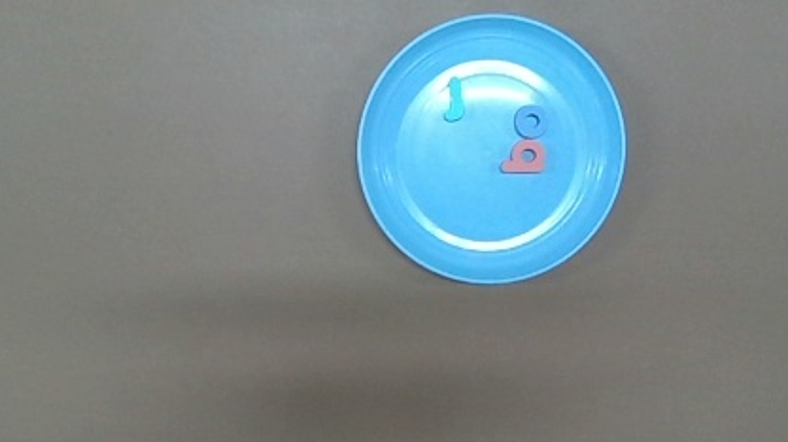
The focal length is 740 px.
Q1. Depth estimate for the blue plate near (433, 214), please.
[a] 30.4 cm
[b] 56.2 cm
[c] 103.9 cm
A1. b

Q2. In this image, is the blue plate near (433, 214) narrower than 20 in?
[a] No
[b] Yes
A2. b

